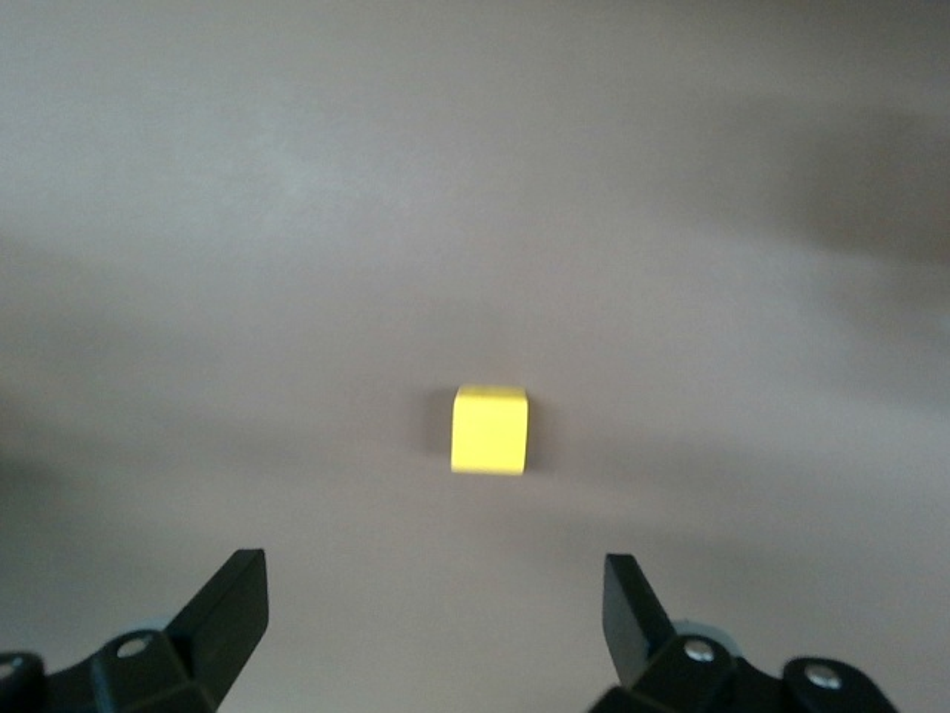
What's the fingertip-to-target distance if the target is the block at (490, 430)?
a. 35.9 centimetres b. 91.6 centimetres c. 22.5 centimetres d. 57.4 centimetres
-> c
